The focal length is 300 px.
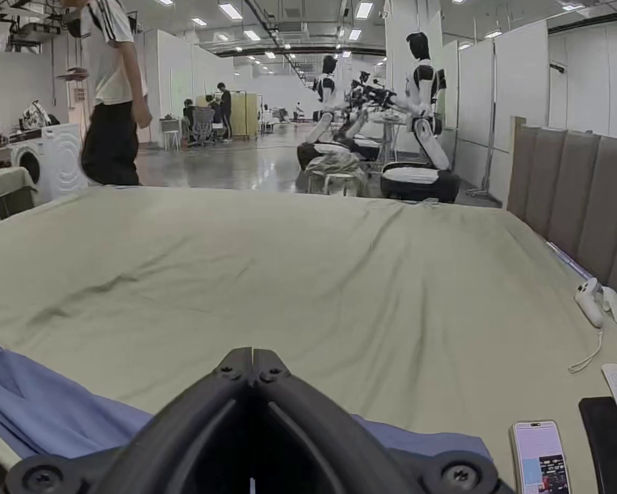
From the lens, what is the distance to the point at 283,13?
6996 millimetres

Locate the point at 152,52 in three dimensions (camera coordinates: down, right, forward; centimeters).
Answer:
(-475.0, -361.0, 567.8)

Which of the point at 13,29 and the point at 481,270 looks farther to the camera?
the point at 13,29

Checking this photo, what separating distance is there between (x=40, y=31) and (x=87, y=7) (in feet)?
20.95

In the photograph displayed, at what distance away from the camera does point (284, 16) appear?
7.05 metres

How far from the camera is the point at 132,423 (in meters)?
0.26

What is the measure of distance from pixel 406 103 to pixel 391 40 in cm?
415.9

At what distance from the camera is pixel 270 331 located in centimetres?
43.7

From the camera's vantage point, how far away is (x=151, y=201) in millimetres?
1025

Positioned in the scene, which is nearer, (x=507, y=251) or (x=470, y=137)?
(x=507, y=251)

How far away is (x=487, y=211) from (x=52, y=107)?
350.30 inches

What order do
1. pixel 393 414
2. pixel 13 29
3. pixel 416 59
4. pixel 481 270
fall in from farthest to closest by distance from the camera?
pixel 13 29 > pixel 416 59 > pixel 481 270 > pixel 393 414

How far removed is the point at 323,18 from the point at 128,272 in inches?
363.56

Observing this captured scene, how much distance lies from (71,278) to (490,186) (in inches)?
147.32

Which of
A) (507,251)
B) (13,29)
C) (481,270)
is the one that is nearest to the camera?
(481,270)

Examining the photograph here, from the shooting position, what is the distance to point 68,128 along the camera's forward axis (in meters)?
2.17

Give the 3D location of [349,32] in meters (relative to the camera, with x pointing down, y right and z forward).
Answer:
(-5.809, 1.398, 7.022)

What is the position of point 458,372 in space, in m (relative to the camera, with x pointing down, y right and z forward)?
(0.172, 0.212, 0.374)

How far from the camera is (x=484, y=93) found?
2937 millimetres

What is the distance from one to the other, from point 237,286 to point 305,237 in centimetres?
27.7

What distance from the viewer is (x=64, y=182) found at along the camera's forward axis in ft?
7.32

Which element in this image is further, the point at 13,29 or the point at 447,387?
the point at 13,29

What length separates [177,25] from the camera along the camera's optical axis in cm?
667.7
